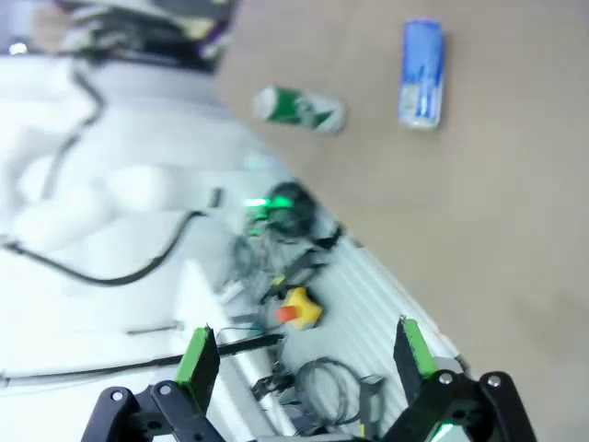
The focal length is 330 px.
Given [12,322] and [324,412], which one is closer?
[324,412]

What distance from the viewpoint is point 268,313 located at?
0.935 meters

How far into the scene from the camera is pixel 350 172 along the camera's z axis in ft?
1.694

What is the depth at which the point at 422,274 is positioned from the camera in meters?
0.427

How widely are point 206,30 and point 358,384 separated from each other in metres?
1.290

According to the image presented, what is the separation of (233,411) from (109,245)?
0.964 meters

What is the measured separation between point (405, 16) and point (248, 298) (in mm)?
854

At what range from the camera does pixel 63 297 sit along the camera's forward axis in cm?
143.8

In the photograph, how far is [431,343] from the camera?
0.559 m

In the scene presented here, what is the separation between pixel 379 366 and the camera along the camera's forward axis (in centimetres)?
65.1

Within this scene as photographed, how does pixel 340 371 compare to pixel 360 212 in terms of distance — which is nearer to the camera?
pixel 360 212

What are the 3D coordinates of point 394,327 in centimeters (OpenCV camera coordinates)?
(19.7, 19.6, 62.5)

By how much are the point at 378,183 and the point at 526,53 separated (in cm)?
27.7

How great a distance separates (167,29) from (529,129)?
1.249 metres

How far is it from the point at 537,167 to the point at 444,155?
0.405 feet

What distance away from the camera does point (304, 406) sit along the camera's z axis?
822 mm

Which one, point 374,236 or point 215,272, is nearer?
point 374,236

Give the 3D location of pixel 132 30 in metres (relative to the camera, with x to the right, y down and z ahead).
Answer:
(-0.600, -0.732, 0.998)

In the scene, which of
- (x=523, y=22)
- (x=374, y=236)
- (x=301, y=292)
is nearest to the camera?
(x=523, y=22)

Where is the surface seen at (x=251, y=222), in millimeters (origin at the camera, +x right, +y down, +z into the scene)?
(-114, -15, 892)

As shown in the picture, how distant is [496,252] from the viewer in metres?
0.344

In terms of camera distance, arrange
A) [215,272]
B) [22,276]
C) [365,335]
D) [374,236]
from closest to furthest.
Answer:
1. [374,236]
2. [365,335]
3. [215,272]
4. [22,276]

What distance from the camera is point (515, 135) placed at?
315 millimetres
